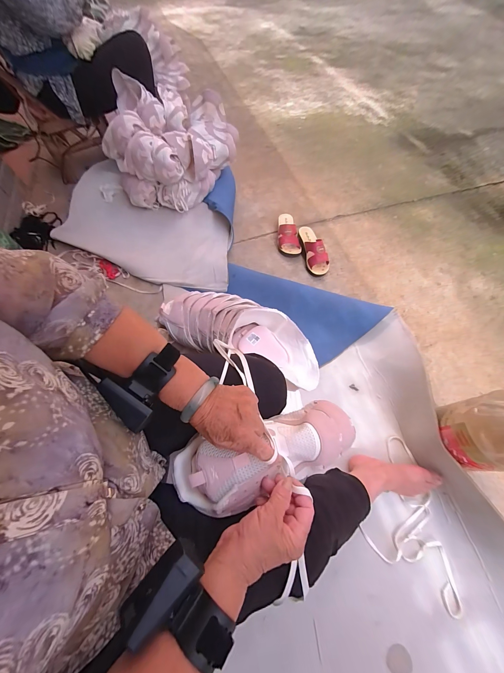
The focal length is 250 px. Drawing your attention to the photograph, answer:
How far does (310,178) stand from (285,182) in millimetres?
128

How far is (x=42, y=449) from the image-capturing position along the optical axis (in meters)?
0.180

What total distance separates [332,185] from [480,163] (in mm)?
827

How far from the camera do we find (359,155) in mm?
1299

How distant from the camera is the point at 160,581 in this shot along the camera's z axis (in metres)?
0.210

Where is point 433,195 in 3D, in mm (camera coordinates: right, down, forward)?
(844, -655, 1161)

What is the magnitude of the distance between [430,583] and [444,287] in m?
0.881

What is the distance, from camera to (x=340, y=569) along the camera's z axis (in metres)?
0.569

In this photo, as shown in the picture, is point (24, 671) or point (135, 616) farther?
point (135, 616)

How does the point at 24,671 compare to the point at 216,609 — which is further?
the point at 216,609

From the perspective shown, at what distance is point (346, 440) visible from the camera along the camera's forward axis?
0.347m

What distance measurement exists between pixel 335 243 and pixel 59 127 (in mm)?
1286

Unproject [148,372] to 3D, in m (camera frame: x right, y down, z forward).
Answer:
(-0.118, 0.040, 0.284)

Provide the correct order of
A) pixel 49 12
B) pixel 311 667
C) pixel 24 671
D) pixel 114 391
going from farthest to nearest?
pixel 49 12 → pixel 311 667 → pixel 114 391 → pixel 24 671

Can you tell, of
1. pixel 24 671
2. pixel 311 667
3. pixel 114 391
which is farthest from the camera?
pixel 311 667

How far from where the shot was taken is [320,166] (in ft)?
4.143

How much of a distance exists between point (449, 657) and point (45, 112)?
2049 millimetres

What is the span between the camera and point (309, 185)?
3.904 ft

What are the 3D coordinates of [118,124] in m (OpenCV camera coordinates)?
(-0.497, -0.784, 0.927)

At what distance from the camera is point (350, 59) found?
177.3cm

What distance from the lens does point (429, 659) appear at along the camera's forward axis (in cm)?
50.3

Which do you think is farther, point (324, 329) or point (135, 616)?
point (324, 329)

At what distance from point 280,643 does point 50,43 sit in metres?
1.788
